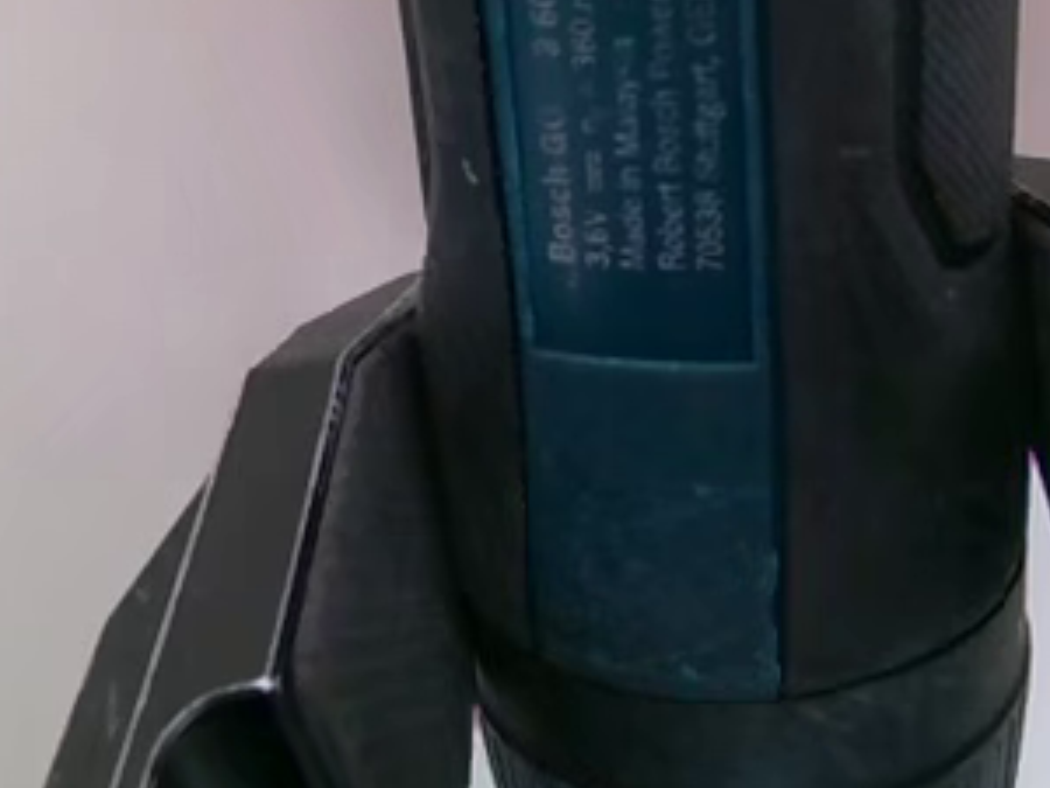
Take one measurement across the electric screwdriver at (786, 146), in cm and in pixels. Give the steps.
True span ≈ 3.2 cm
Endpoints: (423, 149), (1011, 145)
Apparent span = √((1011 − 423)² + (149 − 145)²) = 588 px
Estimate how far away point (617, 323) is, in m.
0.072
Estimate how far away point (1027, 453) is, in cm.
8.4
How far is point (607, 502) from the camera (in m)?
0.076
